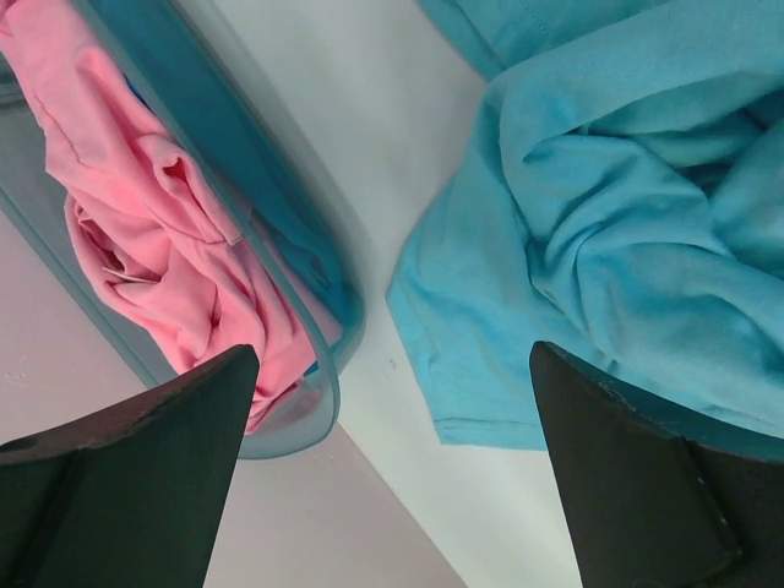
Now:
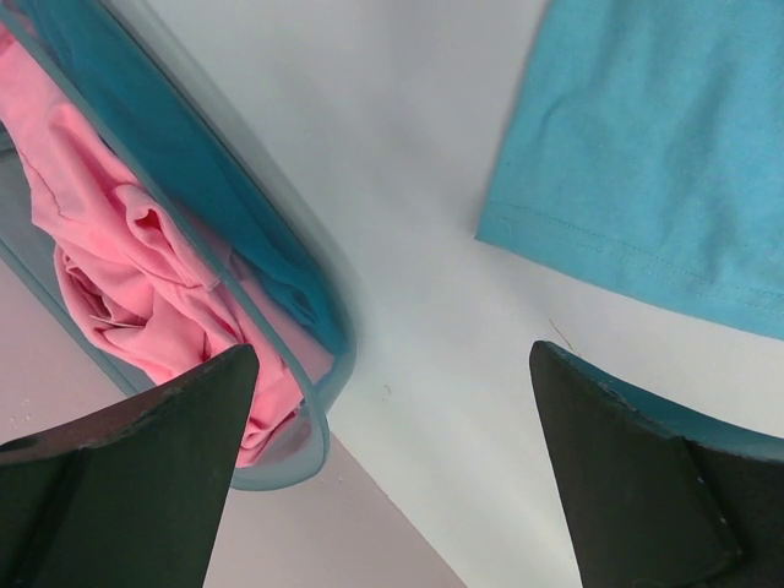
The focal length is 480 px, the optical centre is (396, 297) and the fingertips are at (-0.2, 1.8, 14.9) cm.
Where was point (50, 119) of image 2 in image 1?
[77, 62]
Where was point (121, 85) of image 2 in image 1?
[151, 35]
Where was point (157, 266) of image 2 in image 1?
[177, 219]
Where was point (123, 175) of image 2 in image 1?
[148, 125]
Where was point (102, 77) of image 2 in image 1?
[131, 25]
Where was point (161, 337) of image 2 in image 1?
[174, 293]
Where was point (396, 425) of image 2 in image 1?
[397, 401]
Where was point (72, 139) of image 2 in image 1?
[98, 84]
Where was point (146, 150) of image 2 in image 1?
[173, 101]
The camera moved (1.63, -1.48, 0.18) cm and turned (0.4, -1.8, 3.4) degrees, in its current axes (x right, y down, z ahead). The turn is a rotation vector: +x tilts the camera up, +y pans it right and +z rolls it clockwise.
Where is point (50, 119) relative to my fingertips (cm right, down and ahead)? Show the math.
Same point in image 1: (77, 62)
Lens distortion: small
With the camera's turn undone = (77, 62) rotated by (-0.4, 1.8, -3.4) degrees = (86, 89)
Shift in x = 86 − 50 = 36 px
Pixels from centre = 86 − 396 = -310 px
Depth = (focal length × move right − pixels from centre × move ahead) / shift = (480 × 1.63 − (-310) × 0.18) / 36 = (782.4 − (-55.8)) / 36 = 838.2 / 36 = 23.3 cm
Right of the camera ≈ -17.0 cm
Down from the camera ≈ -8.8 cm
Offset = (right, down, depth) − fingertips = (-17.0, -8.8, 23.3) − (-0.2, 1.8, 14.9) = (-16.8, -10.6, 8.4) cm
If I closed now, would that point be between the fingertips? no
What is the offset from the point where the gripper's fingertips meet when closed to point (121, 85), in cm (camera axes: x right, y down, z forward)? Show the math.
Same point in image 1: (151, 35)
Lens distortion: small
With the camera's turn undone = (151, 35) rotated by (-0.4, 1.8, -3.4) degrees = (156, 58)
Shift in x = 156 − 121 = 35 px
Pixels from centre = 156 − 396 = -240 px
Depth = (focal length × move right − pixels from centre × move ahead) / shift = (480 × 1.63 − (-240) × 0.18) / 35 = (782.4 − (-43.2)) / 35 = 825.6 / 35 = 23.6 cm
Right of the camera ≈ -13.7 cm
Down from the camera ≈ -10.6 cm
Offset = (right, down, depth) − fingertips = (-13.7, -10.6, 23.6) − (-0.2, 1.8, 14.9) = (-13.5, -12.4, 8.7) cm
If I closed now, would that point be between the fingertips? no
